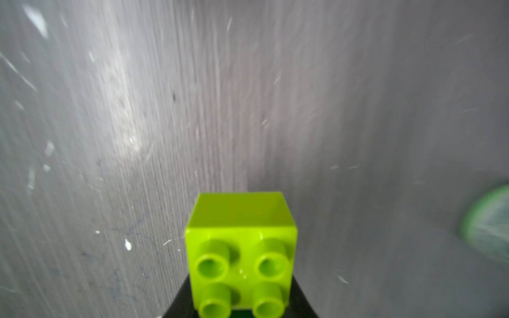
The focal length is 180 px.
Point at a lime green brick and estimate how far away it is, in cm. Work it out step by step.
Location: (241, 230)
Opposite edges: (187, 255), (294, 255)
Size in the image = 294 - 187 = 107 px
Real size: about 3.7 cm
Depth = focal length * real size / size in the image = 180 * 3.7 / 107 = 6.2 cm
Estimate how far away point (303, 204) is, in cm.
13.4
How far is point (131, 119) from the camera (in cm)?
10.8
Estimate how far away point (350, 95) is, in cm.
11.2
